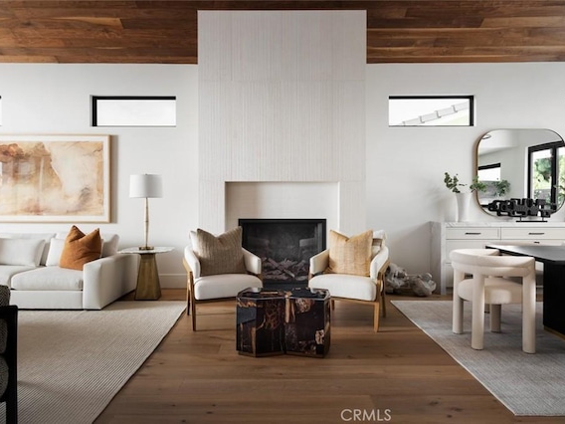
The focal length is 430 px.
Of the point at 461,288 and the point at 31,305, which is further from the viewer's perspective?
the point at 31,305

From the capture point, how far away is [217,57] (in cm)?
509

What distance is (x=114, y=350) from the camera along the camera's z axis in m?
3.28

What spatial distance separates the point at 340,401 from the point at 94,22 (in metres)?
4.96

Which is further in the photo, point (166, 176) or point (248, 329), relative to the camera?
point (166, 176)

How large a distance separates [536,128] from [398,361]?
4.48 m

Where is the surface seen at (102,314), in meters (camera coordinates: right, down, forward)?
(-1.82, 1.03, 4.37)

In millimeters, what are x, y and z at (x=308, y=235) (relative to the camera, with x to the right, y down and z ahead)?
(327, 290, 5372)

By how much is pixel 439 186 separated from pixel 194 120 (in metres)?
3.46

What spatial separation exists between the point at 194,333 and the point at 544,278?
3.06 metres

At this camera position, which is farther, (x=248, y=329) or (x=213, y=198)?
(x=213, y=198)

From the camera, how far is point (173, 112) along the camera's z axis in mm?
5981

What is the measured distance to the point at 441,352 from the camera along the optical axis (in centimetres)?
324

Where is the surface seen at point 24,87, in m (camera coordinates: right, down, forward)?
(-3.47, -1.68, 5.82)

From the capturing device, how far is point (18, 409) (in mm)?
2344

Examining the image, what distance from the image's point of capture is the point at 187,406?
2.37 m

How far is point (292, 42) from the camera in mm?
5078

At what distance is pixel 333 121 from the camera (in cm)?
510

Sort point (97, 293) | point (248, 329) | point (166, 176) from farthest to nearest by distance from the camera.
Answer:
point (166, 176), point (97, 293), point (248, 329)

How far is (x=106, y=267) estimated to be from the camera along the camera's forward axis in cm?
466

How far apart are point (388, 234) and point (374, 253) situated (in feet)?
5.47

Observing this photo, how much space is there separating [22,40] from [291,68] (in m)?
3.39

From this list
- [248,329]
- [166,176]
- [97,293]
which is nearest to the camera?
[248,329]
